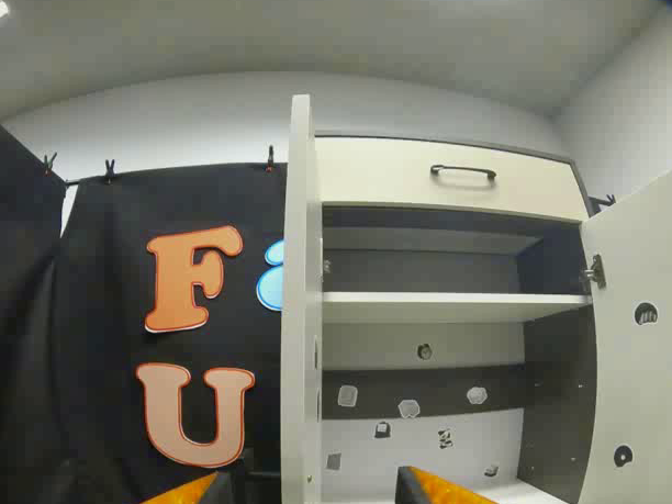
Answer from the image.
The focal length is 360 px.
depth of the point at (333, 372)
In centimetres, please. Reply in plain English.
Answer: The depth at the point at (333, 372) is 65 cm.
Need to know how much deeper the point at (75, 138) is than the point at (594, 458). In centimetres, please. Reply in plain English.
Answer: The point at (75, 138) is farther from the camera than the point at (594, 458) by 143 cm.
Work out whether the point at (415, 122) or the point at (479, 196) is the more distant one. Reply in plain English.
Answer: Between the point at (415, 122) and the point at (479, 196), the more distant from the lens is the point at (415, 122).
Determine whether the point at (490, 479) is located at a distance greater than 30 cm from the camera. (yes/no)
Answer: yes
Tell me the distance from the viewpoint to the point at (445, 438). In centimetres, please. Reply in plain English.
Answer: The estimated depth of the point at (445, 438) from the camera is 63 cm.
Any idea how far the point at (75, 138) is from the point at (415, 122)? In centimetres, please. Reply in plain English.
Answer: A straight line from the point at (75, 138) to the point at (415, 122) would be 220 cm long.
